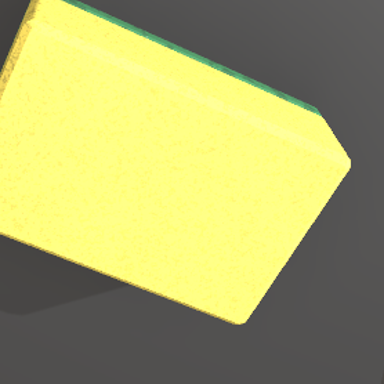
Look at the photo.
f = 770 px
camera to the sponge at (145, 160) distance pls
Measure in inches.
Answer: Roughly 7.8 inches from the viewpoint.
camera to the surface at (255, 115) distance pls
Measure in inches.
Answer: Roughly 7.8 inches from the viewpoint.
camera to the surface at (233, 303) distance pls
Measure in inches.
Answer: Roughly 8.7 inches from the viewpoint.
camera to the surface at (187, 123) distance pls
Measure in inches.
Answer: Roughly 7.6 inches from the viewpoint.
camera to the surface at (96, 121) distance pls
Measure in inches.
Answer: Roughly 7.5 inches from the viewpoint.
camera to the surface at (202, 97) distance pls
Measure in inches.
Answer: Roughly 7.6 inches from the viewpoint.
